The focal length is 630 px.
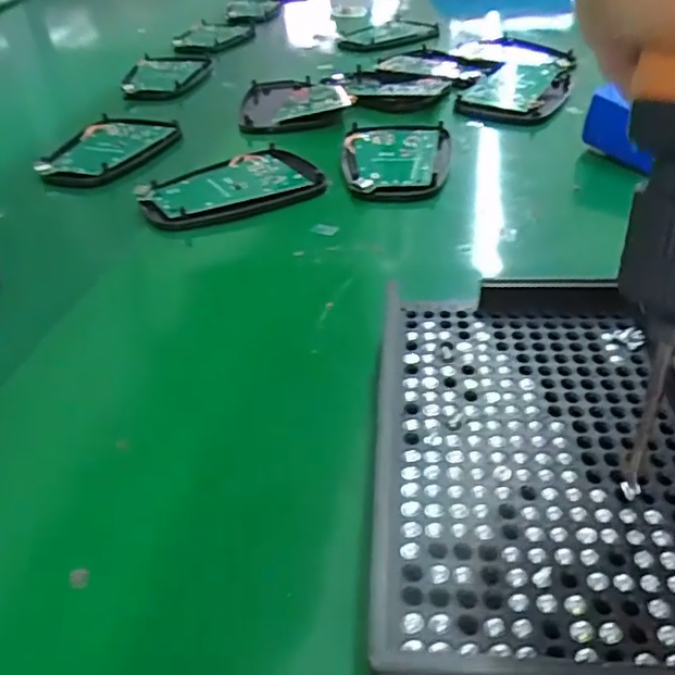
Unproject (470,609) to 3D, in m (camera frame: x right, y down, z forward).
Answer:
(0.029, 0.060, 0.138)

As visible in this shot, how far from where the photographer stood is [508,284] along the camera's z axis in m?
0.221

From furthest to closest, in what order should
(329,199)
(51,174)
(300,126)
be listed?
(300,126), (51,174), (329,199)

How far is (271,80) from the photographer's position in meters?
0.488

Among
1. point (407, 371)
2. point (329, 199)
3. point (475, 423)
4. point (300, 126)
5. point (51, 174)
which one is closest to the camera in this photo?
point (475, 423)

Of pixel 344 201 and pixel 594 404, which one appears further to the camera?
pixel 344 201

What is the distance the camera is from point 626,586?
140 millimetres

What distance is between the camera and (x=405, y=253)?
0.352 m

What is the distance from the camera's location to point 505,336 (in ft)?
0.695

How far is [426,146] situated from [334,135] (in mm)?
75

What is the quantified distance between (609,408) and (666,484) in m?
0.028

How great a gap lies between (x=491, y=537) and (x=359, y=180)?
22.0 cm

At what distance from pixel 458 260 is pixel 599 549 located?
23.7 cm

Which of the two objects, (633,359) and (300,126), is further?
(300,126)

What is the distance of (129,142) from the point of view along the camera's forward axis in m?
0.405

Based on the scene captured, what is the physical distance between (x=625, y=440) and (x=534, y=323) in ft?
0.185

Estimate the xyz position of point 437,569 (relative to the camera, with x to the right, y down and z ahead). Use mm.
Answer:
(24, 54, 146)

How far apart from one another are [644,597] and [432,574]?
4.7 cm

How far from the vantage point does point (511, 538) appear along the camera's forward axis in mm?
152

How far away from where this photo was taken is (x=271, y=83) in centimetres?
48.4

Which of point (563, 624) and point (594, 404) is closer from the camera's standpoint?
point (563, 624)

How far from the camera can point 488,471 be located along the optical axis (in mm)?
168

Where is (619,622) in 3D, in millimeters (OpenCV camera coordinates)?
(61, 62, 134)
